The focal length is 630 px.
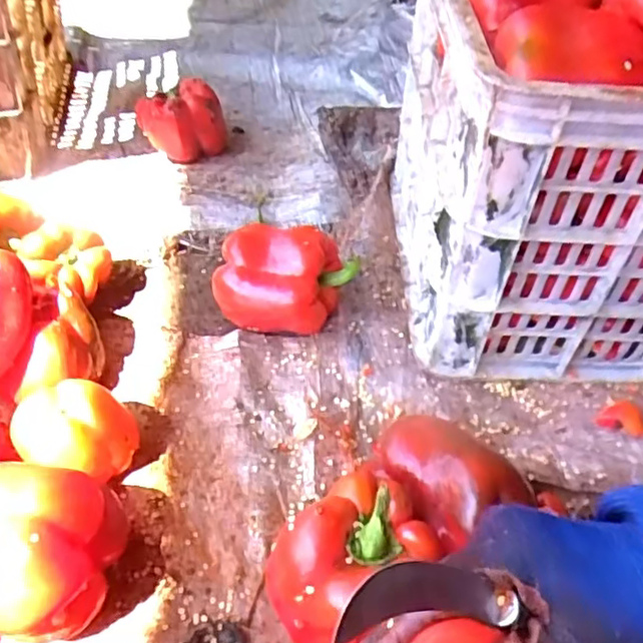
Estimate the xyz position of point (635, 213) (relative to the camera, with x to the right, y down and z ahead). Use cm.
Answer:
(22.1, -7.6, 44.3)

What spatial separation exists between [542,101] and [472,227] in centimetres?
10.8

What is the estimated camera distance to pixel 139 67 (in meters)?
0.964

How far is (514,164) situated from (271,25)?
852mm

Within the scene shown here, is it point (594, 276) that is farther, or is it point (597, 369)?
point (597, 369)

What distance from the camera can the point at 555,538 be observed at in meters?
0.251

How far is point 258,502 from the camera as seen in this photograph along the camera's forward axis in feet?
1.603

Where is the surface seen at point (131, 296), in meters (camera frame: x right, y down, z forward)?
(-0.194, -0.025, 0.646)

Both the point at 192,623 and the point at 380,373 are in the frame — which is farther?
the point at 380,373

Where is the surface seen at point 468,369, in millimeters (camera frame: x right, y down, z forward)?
(135, 44, 580)

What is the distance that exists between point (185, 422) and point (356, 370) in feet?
0.519

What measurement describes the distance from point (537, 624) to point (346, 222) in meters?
0.536

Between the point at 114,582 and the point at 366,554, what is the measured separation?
19.3 cm

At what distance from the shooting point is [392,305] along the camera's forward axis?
0.646 metres

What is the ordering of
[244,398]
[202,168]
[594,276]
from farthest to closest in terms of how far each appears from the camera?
[202,168] → [244,398] → [594,276]

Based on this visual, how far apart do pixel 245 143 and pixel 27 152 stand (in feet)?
0.902

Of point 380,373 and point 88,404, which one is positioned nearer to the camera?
point 88,404

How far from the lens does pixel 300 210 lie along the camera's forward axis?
746 millimetres

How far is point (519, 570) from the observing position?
24.7 centimetres

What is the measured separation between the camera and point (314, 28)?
1124 millimetres

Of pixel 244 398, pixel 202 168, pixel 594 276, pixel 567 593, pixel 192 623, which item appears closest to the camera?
pixel 567 593

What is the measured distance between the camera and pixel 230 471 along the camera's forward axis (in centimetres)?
50.9

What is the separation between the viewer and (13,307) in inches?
18.93
